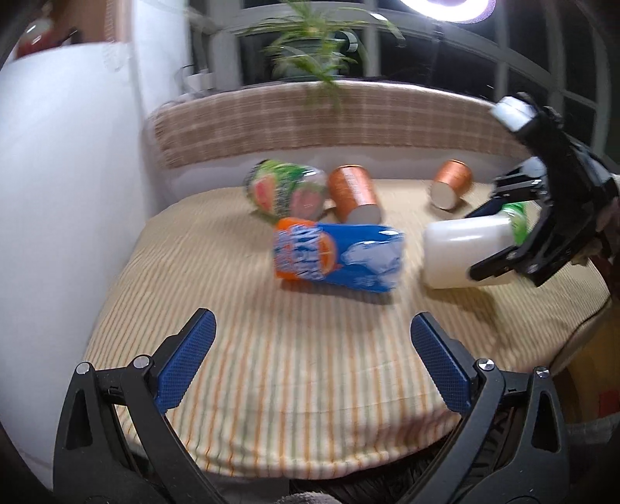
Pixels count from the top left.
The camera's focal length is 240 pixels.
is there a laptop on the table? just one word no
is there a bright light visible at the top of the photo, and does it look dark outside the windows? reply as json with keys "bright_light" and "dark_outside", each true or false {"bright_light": true, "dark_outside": true}
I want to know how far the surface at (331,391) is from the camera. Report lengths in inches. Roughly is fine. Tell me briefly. 6 in.
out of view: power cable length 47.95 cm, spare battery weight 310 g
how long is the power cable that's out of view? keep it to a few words 47.95 cm
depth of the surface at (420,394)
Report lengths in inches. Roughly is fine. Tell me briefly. Estimated at 6 in.
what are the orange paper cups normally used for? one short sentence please they're normally used for holding drinks.
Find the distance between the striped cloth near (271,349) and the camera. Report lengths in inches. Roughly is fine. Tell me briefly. Depth: 8 in.
